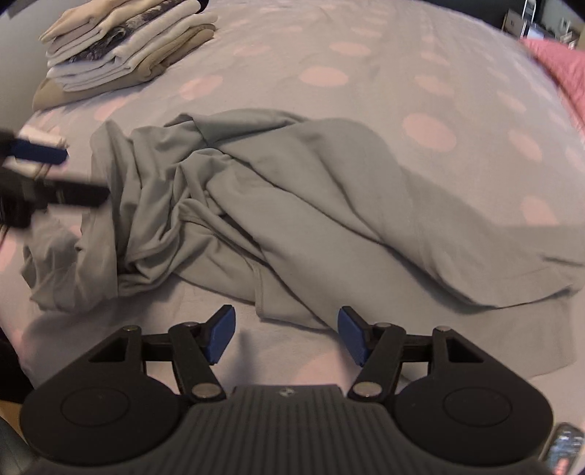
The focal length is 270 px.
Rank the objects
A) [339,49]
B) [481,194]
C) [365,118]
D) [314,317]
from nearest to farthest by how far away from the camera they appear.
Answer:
[314,317] < [481,194] < [365,118] < [339,49]

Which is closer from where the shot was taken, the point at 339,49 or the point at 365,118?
the point at 365,118

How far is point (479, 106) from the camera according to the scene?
0.277 metres

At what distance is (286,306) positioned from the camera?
15.6cm

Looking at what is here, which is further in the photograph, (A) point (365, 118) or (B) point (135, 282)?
(A) point (365, 118)

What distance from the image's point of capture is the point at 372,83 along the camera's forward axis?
0.291 meters

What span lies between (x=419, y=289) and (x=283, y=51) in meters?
0.395

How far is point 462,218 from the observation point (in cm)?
19.1

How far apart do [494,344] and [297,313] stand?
0.479ft

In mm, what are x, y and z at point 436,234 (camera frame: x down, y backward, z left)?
(-10, -183, -109)

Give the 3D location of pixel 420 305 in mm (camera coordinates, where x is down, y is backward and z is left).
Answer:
(38, -164, -86)

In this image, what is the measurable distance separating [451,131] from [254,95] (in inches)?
9.07

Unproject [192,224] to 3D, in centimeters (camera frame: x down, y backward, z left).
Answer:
(-1.7, -18.5, 7.0)

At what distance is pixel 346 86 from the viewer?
286 mm

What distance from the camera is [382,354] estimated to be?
0.234 feet

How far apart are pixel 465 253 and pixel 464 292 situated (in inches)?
1.35

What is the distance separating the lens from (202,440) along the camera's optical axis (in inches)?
1.59

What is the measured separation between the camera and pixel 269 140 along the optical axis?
220mm

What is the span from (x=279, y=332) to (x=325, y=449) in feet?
0.406

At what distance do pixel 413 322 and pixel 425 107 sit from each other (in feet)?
0.840

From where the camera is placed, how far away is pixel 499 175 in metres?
0.215

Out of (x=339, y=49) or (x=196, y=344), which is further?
(x=339, y=49)

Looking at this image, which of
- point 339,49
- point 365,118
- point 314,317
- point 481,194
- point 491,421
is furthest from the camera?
point 339,49
